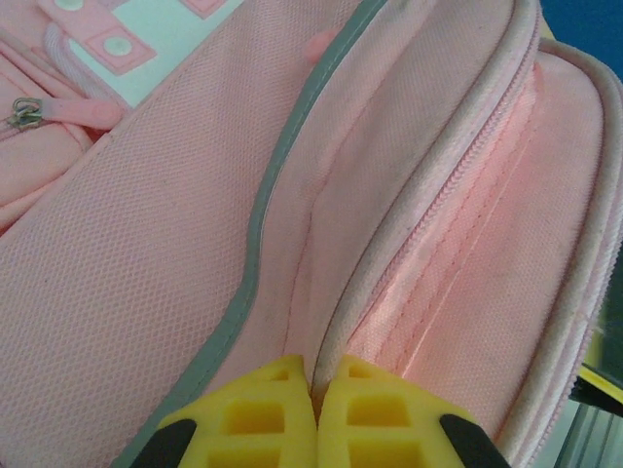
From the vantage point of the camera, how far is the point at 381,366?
0.314ft

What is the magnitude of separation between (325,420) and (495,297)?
71 mm

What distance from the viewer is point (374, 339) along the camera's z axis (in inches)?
3.59

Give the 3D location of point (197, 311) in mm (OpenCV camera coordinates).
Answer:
(-41, 28, 137)

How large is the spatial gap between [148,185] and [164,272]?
0.115ft

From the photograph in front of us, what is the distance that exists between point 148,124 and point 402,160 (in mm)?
110

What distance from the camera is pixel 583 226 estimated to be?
0.372ft

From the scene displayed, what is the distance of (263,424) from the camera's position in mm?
71

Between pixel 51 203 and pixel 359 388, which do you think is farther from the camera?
pixel 51 203

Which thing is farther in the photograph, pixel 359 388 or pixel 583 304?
pixel 583 304

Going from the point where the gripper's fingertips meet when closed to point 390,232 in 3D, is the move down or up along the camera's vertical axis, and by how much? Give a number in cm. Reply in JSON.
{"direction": "up", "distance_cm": 3.5}

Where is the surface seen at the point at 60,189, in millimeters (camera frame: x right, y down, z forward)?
(-94, -16, 141)

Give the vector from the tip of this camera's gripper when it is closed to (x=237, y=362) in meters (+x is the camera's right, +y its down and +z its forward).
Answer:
(-0.026, 0.008, 0.032)

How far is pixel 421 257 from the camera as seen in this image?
97 mm

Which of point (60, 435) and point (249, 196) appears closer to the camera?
point (60, 435)

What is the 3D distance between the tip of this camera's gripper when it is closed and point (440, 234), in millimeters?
47

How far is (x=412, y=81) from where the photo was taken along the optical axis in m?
0.109

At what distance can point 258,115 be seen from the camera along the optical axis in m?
0.165

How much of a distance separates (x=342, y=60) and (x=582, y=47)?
45.5cm

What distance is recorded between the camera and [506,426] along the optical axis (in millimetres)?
97

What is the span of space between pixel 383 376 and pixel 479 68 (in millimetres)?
80

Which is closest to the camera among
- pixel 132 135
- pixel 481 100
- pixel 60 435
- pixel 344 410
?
pixel 344 410

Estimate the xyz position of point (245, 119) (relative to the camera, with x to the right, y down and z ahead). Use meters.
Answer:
(-0.029, -0.048, 0.164)

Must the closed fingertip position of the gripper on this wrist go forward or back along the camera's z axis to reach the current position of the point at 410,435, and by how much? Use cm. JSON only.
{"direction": "back", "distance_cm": 3.4}

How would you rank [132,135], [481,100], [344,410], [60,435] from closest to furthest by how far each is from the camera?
[344,410], [481,100], [60,435], [132,135]

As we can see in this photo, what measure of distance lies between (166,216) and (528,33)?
0.130 meters

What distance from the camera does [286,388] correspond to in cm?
7.4
